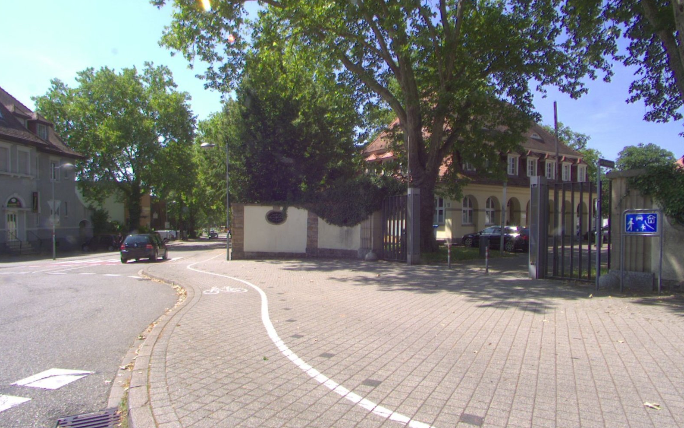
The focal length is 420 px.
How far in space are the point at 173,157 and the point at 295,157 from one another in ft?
90.8

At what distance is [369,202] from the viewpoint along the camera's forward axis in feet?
62.1

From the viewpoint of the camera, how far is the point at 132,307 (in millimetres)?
8303

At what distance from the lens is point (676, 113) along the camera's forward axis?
1705cm

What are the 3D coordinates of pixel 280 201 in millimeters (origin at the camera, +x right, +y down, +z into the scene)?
(-3473, -687, 23519)

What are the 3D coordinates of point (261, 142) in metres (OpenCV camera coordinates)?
(-4.32, -3.66, 22.59)

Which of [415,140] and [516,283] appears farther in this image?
[415,140]

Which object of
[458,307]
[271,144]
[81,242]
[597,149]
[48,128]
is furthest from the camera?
[597,149]

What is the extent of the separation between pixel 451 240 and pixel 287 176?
12202 mm

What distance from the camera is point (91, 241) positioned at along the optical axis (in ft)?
127

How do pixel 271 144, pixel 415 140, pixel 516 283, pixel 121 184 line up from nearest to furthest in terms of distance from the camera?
pixel 516 283 → pixel 415 140 → pixel 271 144 → pixel 121 184

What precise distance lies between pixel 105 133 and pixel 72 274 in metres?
29.4

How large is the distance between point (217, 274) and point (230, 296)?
4.90 metres

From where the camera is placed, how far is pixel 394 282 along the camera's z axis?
11961 mm

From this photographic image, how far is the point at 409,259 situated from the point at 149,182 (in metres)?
35.9

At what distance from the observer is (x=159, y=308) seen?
832 cm

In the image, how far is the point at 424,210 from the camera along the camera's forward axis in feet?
69.0

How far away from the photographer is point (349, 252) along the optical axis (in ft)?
66.2

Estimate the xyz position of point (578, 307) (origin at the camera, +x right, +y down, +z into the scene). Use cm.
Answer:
(448, 171, 817)

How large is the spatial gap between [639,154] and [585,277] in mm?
46101

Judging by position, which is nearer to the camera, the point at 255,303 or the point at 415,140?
the point at 255,303

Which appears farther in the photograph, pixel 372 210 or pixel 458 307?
pixel 372 210

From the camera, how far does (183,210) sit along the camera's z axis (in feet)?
247
